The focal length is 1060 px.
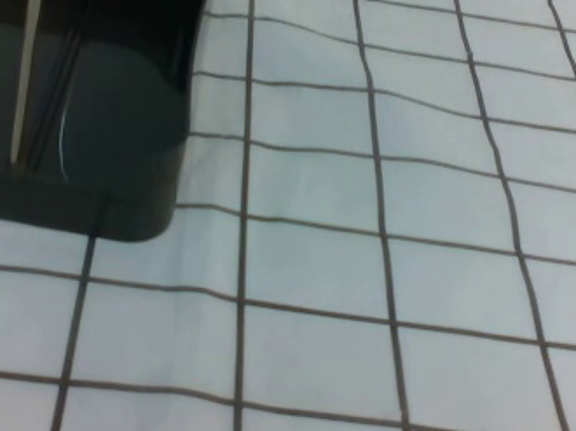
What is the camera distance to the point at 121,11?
0.429 m

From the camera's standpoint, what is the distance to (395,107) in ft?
1.387

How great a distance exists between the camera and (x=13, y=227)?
33.1cm

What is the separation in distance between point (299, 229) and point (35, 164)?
3.64 inches

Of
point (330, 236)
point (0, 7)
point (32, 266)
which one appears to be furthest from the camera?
point (0, 7)

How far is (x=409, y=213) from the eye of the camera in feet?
1.235

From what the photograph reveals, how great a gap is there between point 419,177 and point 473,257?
0.042m

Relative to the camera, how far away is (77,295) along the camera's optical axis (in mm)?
316

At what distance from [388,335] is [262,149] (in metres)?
0.092

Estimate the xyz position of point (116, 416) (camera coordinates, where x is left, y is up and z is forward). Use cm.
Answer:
(4.7, -5.5, 28.7)

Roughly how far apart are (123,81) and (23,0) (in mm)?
61

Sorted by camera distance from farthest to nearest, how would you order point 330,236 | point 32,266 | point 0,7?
point 0,7 > point 330,236 > point 32,266

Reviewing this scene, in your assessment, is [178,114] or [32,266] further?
[178,114]

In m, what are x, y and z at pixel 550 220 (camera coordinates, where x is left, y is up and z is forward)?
(-0.096, -0.002, 0.390)

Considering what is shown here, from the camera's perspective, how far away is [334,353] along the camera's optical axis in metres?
0.320

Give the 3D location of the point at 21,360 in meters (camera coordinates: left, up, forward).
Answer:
(0.074, -0.041, 0.294)

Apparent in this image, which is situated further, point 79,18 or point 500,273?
point 79,18

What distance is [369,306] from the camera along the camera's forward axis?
33.8cm

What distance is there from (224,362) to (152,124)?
11.5 centimetres

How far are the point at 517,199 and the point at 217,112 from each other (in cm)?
11.6

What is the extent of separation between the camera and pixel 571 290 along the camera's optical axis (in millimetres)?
364

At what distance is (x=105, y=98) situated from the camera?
39.4 cm

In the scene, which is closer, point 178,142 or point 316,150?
point 178,142
